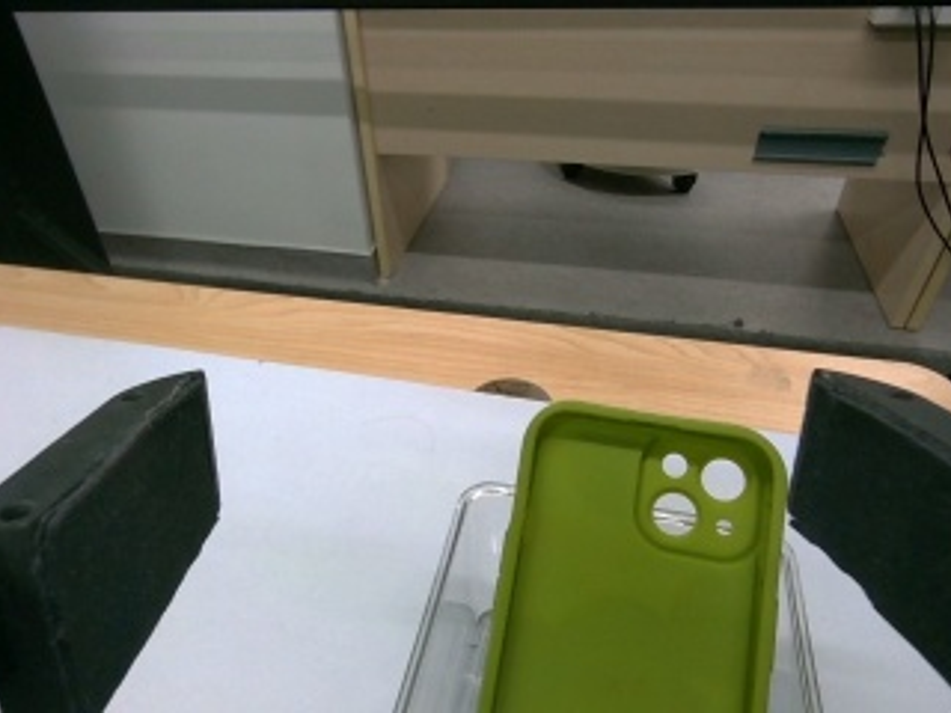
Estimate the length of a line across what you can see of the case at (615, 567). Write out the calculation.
Actual size: about 7.5 cm
Endpoints: (504, 553), (778, 588)
Apparent size = sqrt((778 - 504)^2 + (588 - 553)^2) = 276 px
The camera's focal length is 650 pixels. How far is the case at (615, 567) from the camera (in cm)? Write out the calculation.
Depth = focal length * actual size / apparent size = 650 * 7.5 / 276 = 17.7 cm
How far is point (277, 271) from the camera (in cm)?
164.8
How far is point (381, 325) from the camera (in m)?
0.440
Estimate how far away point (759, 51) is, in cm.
110.7
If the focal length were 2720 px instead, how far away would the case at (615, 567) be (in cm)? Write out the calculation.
Depth = focal length * actual size / apparent size = 2720 * 7.5 / 276 = 73.9 cm
